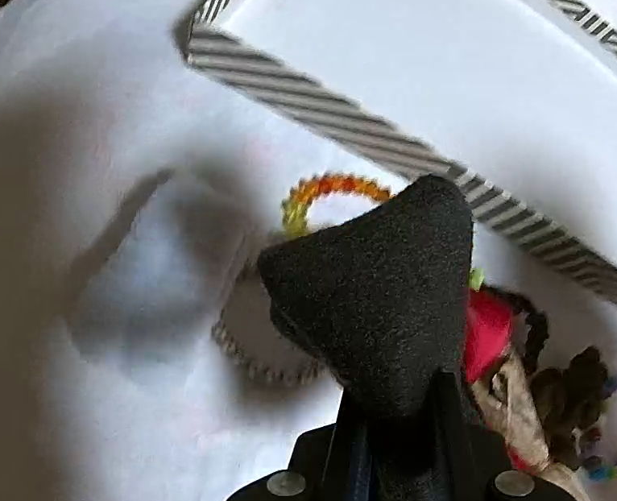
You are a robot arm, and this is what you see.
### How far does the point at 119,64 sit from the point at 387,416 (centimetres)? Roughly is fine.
My estimate is 22 centimetres.

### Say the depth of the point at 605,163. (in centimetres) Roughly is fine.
31 centimetres, roughly.

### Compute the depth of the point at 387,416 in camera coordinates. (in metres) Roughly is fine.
That's 0.10 metres.

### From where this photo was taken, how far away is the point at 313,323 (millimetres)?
Roughly 102 millimetres.

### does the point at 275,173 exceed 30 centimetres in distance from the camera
no

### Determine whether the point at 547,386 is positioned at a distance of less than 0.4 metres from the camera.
yes

